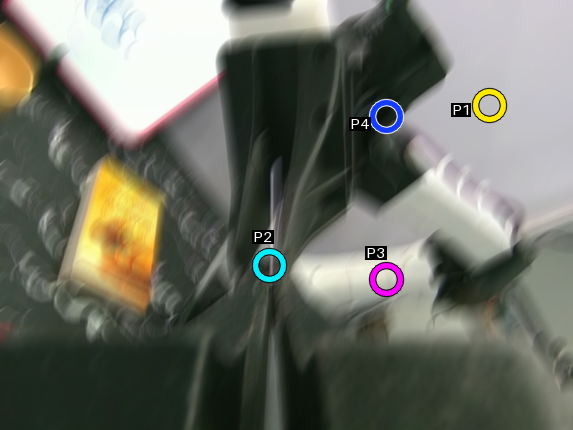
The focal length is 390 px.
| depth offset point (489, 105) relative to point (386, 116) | 33.8 cm |
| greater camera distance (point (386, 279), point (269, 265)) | point (386, 279) |
